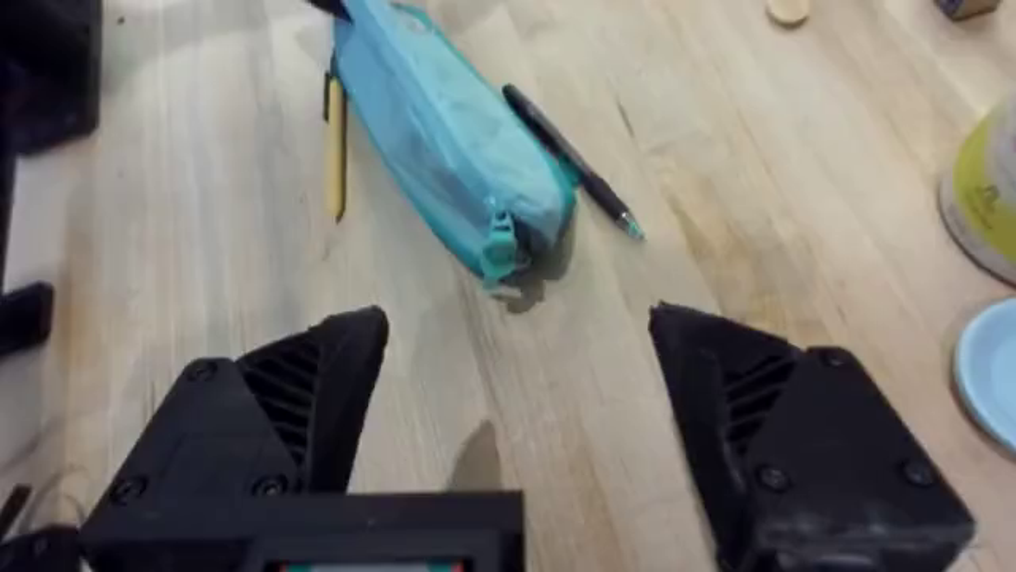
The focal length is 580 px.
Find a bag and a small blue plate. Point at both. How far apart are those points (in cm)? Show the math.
Bag: pixel (488, 188), depth ≈ 28.6 cm
Small blue plate: pixel (986, 348), depth ≈ 27.5 cm
Offset in the image plane ≈ 25.0 cm
Depth offset = 28.6 - 27.5 = 1.1 cm
Distance = sqrt(offset in the image plane^2 + depth offset^2) = sqrt(25.0^2 + 1.1^2) = 25.0 cm
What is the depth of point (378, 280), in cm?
36.1
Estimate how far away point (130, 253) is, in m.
0.405
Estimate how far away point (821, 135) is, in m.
0.346
